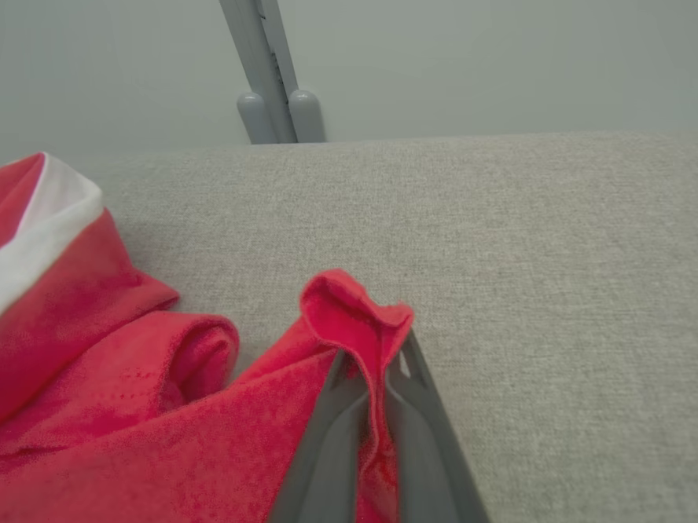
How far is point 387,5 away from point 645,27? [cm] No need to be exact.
28
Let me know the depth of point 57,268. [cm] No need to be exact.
11
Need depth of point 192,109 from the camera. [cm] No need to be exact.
55
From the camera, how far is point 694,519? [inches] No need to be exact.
4
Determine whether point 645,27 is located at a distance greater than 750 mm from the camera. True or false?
False.
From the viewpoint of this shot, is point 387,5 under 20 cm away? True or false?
False.
